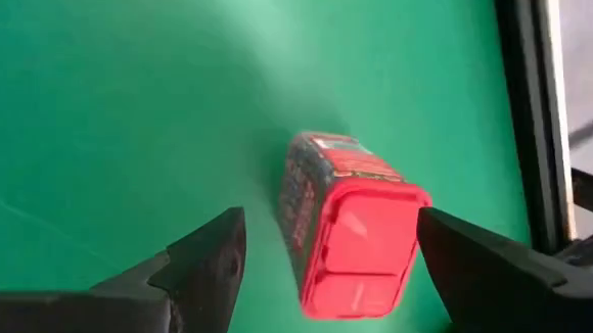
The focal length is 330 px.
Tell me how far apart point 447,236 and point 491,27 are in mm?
172

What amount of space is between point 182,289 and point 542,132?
0.25 meters

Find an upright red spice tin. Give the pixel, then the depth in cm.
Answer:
(348, 222), 12.3 cm

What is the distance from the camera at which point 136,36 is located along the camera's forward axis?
165mm

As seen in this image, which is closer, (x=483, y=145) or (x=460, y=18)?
(x=460, y=18)

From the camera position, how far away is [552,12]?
0.19 metres

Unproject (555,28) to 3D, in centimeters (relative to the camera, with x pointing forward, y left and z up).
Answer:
(19.6, -16.0, 8.5)

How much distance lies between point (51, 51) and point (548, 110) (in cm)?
29.3

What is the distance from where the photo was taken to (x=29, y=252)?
0.19m

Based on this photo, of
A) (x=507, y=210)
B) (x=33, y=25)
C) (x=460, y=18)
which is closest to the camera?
(x=33, y=25)

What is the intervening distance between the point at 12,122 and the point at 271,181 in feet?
0.45

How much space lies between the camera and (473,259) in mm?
79

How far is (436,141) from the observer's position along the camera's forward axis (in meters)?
0.22

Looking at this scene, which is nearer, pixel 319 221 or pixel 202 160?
pixel 319 221

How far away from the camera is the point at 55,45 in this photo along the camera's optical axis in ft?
0.52

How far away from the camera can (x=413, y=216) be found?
0.422 feet

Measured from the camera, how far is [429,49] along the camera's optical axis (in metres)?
0.20

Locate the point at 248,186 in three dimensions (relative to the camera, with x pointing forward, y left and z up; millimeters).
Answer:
(205, 29, -12)
